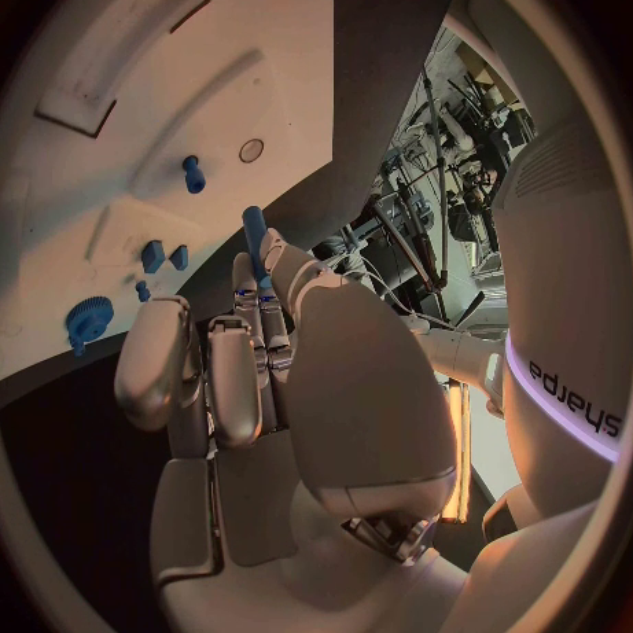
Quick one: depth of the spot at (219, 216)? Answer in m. 0.180 m
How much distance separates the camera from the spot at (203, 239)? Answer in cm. 19.8 cm
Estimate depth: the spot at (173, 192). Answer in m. 0.108 m
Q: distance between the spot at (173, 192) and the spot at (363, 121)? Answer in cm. 21.4 cm
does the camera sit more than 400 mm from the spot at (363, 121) no
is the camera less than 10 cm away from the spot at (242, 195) no
